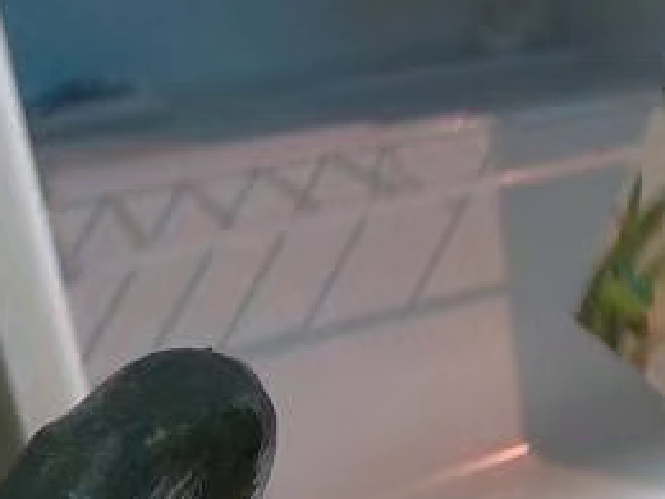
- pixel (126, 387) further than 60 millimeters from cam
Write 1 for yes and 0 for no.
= 1
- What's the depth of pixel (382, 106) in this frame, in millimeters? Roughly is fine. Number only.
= 504
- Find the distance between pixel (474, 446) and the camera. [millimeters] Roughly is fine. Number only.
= 510
